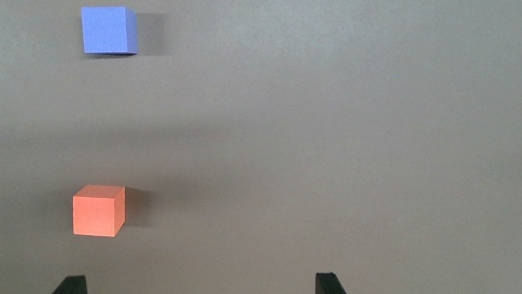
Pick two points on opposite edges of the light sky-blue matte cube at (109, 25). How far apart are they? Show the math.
Real size ≈ 6.0 cm
Edge pixels: (109, 7), (109, 53)
Size in pixels = 53 − 7 = 46 px
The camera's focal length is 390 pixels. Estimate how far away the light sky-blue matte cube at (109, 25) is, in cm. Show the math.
Distance = focal length × real size ÷ size in pixels = 390 × 6.0 ÷ 46 = 50.9 cm
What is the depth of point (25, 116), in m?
0.605
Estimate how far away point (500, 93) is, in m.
0.591
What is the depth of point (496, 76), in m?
0.586
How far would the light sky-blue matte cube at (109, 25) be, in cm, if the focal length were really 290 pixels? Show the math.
Distance = focal length × real size ÷ size in pixels = 290 × 6.0 ÷ 46 = 37.8 cm
